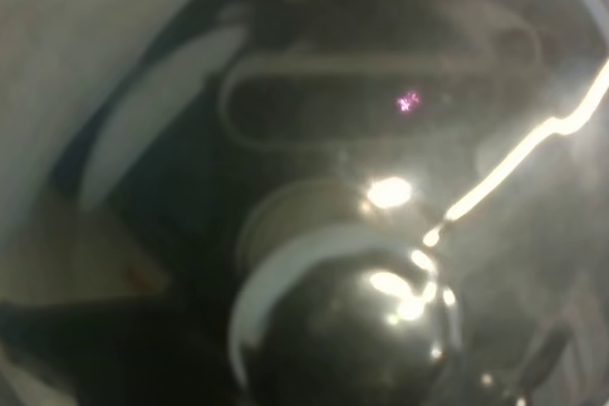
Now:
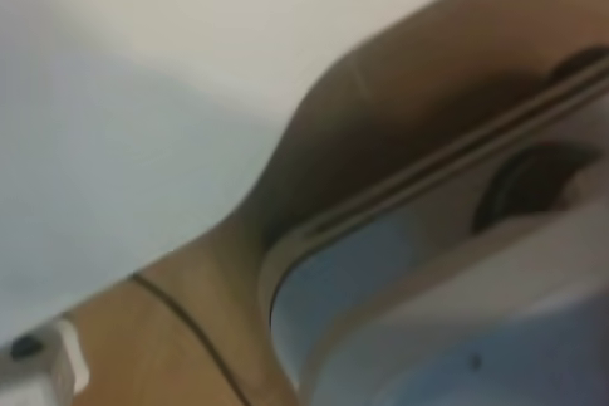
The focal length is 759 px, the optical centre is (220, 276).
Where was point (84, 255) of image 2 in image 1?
out of view
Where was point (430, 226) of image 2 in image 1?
out of view
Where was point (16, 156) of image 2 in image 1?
out of view
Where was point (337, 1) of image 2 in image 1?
out of view
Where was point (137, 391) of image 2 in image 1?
out of view
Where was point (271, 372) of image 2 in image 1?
out of view
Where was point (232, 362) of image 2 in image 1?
out of view
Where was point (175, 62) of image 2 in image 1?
out of view
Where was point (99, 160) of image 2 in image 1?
out of view
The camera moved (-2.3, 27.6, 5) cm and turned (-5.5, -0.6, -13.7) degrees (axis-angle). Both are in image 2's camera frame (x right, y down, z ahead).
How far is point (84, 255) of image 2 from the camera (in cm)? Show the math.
Same point in image 1: out of view, so can't triangulate
Depth ≈ 23.2 cm
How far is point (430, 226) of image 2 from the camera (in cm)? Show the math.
Same point in image 1: out of view, so can't triangulate
Depth ≈ 63.3 cm
